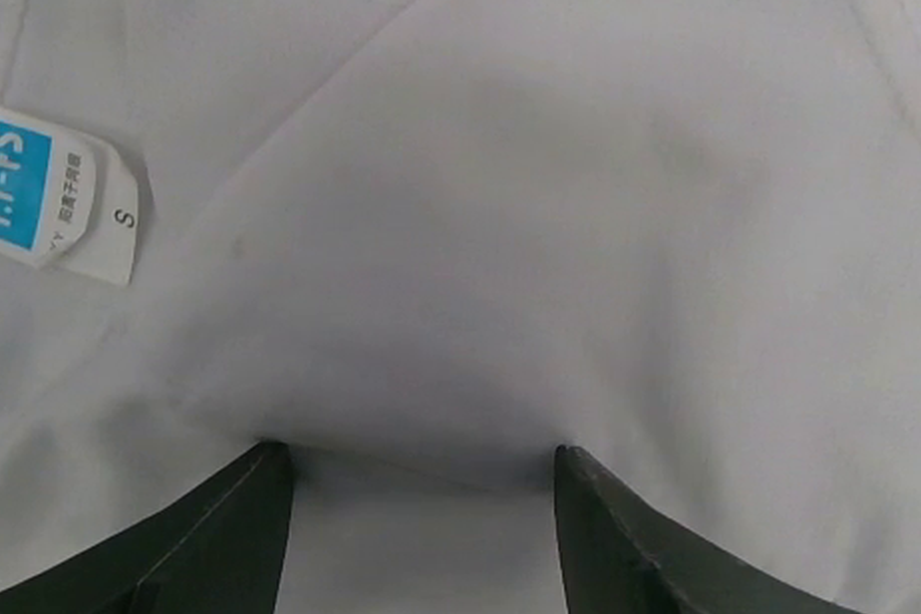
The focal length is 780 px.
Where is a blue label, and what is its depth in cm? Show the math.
Pixel: (18, 152)
Opposite edges: (3, 239), (22, 128)
Apparent size = sqrt((22 - 3)^2 + (239 - 128)^2) = 113 px
True size: about 2.0 cm
Distance = focal length * true size / apparent size = 780 * 2.0 / 113 = 13.8 cm
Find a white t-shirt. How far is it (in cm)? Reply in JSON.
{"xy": [664, 162], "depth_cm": 13.9}
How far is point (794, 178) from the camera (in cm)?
14.2
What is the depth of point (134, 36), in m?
0.13
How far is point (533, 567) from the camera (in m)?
0.17
